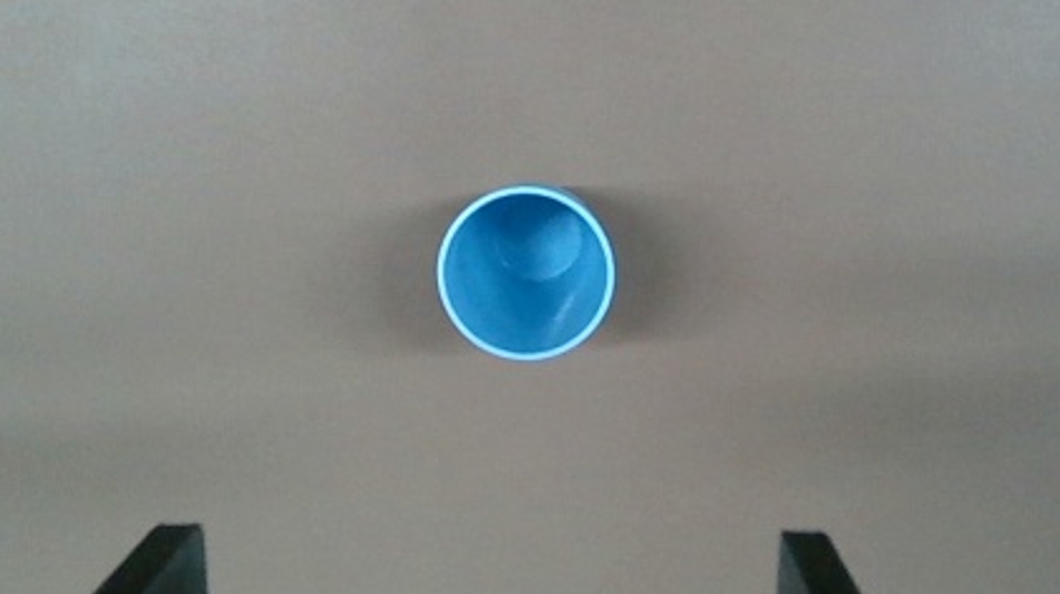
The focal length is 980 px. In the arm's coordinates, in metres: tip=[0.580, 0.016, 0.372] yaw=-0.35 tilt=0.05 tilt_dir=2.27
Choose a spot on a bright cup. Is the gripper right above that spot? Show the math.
Bright cup: pixel (527, 257)
Where the gripper would land: (566, 245)
Gap right in the image ≈ -0.022 m
Gap up in the image ≈ -0.007 m
Image right, in the arm's axes = (cos(yaw), sin(yaw)) = (cos(-0.35), sin(-0.35)) = (0.939, -0.343)
Image up, in the arm's axes = (-sin(yaw), cos(yaw)) = (0.343, 0.939)
Move = gap right × image right + gap up × image up = -0.022 × (0.939, -0.343) + (-0.007) × (0.343, 0.939) = (-0.023, 0.001) m
Target = tip + move = (0.580, 0.016) + (-0.023, 0.001) = (0.557, 0.017) m
Length of the move = √((-0.023)² + 0.001²) = 0.023 m
Lined up (within 0.02 m)? 0.023 ≥ 0.02, so no
